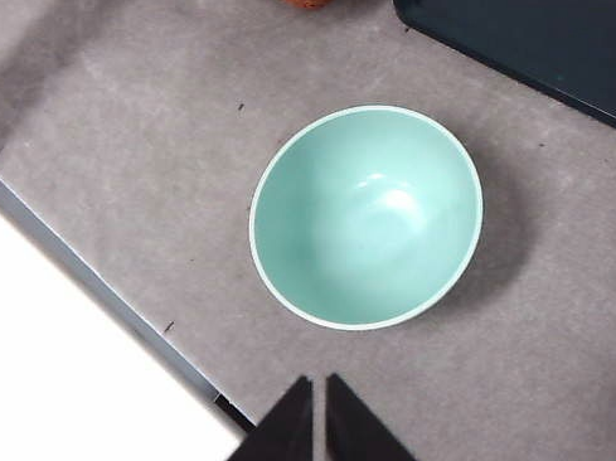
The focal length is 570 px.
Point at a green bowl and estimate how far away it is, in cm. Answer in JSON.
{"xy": [365, 218], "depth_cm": 34.0}
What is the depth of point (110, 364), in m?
0.368
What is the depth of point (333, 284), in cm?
33.0
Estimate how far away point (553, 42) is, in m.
0.334
